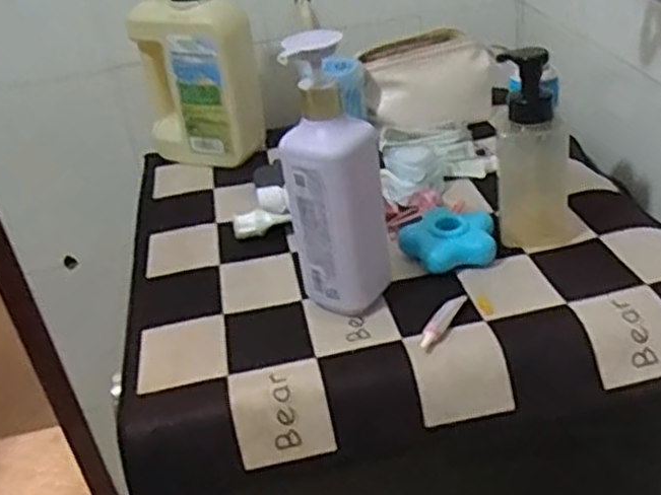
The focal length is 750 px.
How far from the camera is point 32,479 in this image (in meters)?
1.68

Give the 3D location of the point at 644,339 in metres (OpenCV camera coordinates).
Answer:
(0.279, 0.082, 0.654)

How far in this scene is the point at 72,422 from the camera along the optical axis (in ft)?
4.75

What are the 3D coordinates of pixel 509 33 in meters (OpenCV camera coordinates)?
(0.284, -0.340, 1.177)

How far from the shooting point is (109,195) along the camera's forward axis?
1.29m

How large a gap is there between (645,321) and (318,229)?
1.001 feet

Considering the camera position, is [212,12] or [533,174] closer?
[533,174]

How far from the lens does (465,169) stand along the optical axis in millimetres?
935

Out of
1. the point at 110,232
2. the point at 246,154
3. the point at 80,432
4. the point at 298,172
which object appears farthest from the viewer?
the point at 80,432

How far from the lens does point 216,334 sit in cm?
72.3

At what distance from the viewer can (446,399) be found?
66.5 cm

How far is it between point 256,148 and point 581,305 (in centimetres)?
52.8

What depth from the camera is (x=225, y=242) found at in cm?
87.2

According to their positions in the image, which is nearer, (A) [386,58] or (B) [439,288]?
(B) [439,288]

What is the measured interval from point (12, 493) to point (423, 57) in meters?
1.29

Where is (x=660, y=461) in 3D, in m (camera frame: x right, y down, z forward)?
(0.358, 0.232, 0.797)

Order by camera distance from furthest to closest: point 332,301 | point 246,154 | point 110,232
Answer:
point 110,232 → point 246,154 → point 332,301

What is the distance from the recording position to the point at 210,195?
97.5cm

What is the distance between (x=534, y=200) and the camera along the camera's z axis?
77.1 cm

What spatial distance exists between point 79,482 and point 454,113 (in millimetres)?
1214

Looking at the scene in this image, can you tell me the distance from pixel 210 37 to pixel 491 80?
15.33 inches

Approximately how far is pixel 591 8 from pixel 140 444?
0.70 metres

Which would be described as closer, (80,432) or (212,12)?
(212,12)
